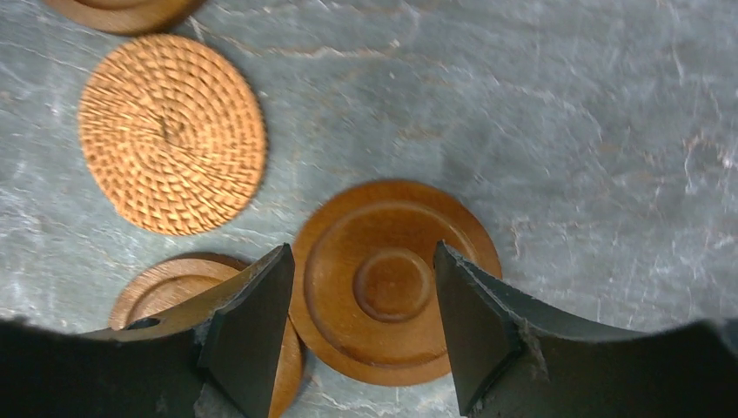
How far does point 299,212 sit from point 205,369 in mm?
130

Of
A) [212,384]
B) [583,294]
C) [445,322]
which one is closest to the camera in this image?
[212,384]

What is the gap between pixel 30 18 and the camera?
187 mm

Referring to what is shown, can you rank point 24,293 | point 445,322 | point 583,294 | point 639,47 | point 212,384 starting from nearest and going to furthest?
point 212,384 → point 445,322 → point 639,47 → point 583,294 → point 24,293

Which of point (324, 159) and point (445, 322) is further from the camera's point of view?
point (324, 159)

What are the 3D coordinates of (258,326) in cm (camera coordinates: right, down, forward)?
(-2.9, 3.2, 10.2)

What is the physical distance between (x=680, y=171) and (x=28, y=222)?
13.48 inches

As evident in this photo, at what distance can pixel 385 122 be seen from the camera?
0.18 metres

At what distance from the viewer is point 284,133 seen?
7.44 inches

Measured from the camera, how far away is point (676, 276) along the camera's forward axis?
18.9cm

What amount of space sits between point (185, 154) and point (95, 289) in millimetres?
101

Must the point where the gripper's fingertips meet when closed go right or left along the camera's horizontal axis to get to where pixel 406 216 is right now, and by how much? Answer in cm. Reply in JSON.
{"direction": "right", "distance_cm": 2.1}

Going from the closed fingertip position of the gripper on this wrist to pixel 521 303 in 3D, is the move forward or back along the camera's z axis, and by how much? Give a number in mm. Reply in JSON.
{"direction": "back", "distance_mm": 63}

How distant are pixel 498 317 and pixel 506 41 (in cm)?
14.3

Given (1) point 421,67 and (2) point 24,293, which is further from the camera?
(2) point 24,293

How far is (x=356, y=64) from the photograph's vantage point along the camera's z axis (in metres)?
0.18

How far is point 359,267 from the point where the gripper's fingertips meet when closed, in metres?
0.04

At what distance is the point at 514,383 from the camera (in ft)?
0.23

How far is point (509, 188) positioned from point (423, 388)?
12.0 centimetres

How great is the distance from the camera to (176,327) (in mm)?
71

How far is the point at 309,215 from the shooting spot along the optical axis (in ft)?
0.64

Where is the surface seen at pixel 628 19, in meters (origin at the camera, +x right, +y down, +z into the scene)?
(0.118, -0.086, 0.168)

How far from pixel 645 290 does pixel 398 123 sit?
15.2cm

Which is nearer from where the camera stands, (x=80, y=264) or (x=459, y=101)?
(x=459, y=101)

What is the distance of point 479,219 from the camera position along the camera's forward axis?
190 millimetres

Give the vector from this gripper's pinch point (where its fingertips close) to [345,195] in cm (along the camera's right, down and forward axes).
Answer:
(-0.9, -2.4, 3.4)

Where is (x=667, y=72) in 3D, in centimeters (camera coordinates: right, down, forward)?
(13.8, -6.3, 17.1)
